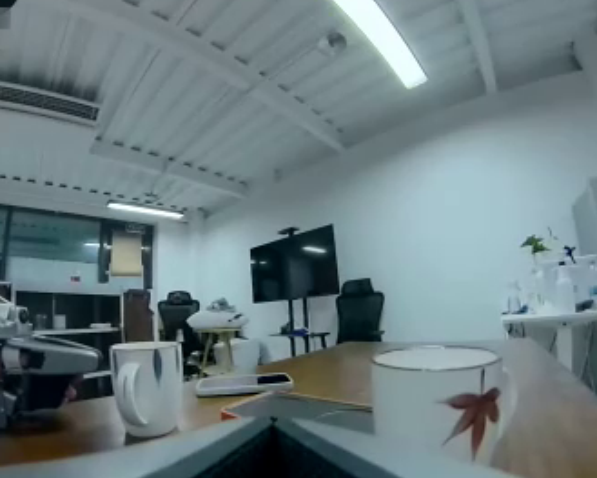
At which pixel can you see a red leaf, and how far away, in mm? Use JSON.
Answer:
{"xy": [472, 411], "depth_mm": 127}

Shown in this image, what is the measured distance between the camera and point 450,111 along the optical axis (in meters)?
2.577

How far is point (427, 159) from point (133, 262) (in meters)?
4.722

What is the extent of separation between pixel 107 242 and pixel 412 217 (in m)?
4.738

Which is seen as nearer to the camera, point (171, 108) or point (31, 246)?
point (171, 108)

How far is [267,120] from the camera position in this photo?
304.2cm

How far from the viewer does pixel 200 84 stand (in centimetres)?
242.0

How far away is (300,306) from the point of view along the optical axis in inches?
125.04

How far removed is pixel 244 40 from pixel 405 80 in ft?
4.283

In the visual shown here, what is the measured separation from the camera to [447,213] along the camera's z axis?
2447mm

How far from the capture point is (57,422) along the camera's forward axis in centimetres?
20.1

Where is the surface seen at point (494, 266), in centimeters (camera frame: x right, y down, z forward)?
(166.9, 17.9, 208.0)

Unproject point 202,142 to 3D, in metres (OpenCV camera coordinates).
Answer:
(-1.185, -1.239, 3.303)

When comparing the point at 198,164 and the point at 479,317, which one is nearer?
the point at 479,317

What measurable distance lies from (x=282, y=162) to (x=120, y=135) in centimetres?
214.7

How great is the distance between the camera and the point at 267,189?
4.141 m

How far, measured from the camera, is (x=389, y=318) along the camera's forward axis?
261.4 cm
